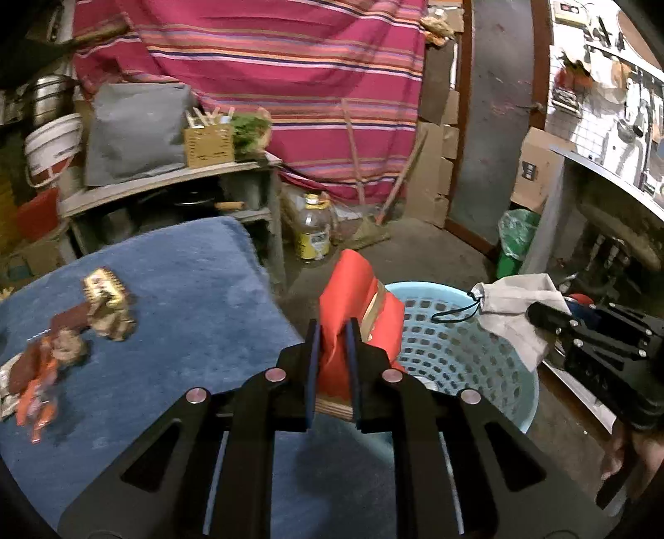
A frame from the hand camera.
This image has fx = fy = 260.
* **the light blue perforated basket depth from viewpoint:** 342 mm
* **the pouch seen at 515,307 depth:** 166 mm
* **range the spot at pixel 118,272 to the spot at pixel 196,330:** 221 mm
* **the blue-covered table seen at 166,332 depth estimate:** 240 mm
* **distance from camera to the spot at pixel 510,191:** 1136 mm
